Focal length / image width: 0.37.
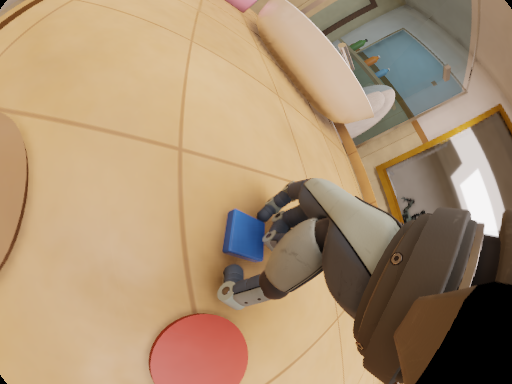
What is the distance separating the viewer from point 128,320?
6.6cm

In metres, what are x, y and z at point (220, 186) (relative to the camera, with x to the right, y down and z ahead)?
(-0.029, -0.004, 0.151)

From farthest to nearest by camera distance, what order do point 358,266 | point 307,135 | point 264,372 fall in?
point 307,135 > point 264,372 > point 358,266

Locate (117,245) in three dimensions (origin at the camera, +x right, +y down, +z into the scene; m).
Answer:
(-0.074, 0.029, 0.080)

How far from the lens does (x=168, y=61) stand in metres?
0.155

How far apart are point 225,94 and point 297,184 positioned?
14.9 centimetres

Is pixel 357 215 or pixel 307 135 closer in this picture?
pixel 357 215

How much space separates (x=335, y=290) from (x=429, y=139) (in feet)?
6.341

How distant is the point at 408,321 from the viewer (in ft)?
0.069

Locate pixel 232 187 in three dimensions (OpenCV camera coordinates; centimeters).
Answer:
(-2.0, -0.4, 16.0)

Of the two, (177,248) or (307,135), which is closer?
(177,248)

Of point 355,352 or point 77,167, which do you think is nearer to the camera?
point 77,167

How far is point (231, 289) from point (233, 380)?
73mm

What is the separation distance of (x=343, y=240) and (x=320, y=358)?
8.11 inches

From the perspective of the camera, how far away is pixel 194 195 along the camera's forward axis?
0.129 meters

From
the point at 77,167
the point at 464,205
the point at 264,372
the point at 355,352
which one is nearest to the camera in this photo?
the point at 77,167

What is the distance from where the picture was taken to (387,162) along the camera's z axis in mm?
1409

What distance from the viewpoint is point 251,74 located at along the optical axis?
11.54 inches

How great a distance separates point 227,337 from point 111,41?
272mm

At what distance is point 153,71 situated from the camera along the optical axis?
0.446 ft

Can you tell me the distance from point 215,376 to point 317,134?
47.7 centimetres

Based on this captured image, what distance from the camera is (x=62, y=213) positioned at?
0.060m

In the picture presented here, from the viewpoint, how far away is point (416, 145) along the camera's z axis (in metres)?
1.236
